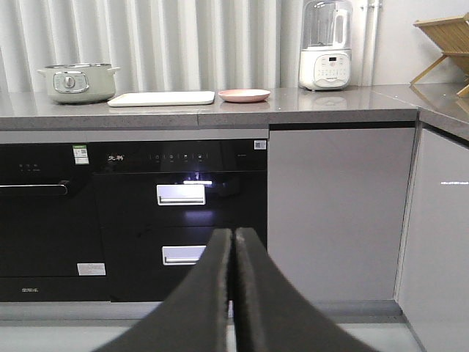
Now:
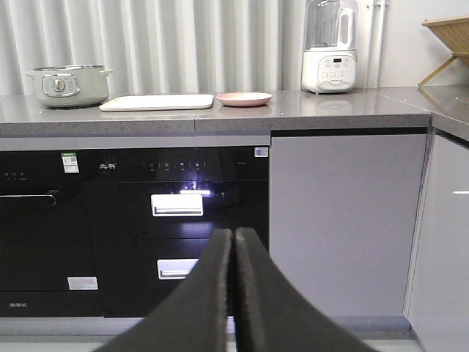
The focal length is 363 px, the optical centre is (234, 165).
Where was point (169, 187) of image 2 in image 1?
[173, 177]
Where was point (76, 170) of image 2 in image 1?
[86, 161]
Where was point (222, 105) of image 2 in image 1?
[223, 101]
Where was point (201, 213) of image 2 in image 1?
[203, 202]
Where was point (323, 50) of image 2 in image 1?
[319, 50]
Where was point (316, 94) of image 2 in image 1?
[313, 91]
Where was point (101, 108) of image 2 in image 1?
[109, 103]
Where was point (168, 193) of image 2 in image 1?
[173, 183]
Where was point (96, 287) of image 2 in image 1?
[104, 273]
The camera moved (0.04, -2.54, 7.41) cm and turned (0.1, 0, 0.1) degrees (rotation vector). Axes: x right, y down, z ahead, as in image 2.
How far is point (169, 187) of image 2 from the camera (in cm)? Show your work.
Same point in image 1: (173, 177)
Lens distortion: small
Without the rotation = (173, 177) rotated by (-0.1, 0, -0.1) degrees = (173, 178)
Shift in y = 178 − 187 = -9 px, too small to triangulate
Depth ≈ 115.8 cm
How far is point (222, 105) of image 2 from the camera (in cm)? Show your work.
Same point in image 1: (223, 101)
Lens distortion: small
Without the rotation = (223, 101) rotated by (-0.1, 0, -0.1) degrees = (223, 102)
Shift in y = 102 − 105 = -3 px, too small to triangulate
Depth ≈ 128.8 cm
